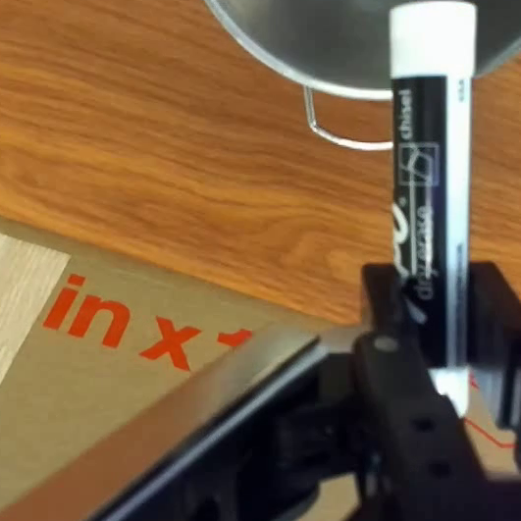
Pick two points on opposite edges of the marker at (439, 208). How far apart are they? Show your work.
Actual size ≈ 1.7 cm
Edges: (392, 208), (468, 208)
Size in pixels = 468 − 392 = 76 px
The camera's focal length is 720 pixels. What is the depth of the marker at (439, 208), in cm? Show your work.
Distance = focal length × actual size ÷ size in pixels = 720 × 1.7 ÷ 76 = 16.1 cm
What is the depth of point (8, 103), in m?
0.289
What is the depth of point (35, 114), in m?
0.290
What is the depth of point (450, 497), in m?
0.082
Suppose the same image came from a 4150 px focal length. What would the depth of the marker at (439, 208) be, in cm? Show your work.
Distance = focal length × actual size ÷ size in pixels = 4150 × 1.7 ÷ 76 = 92.8 cm
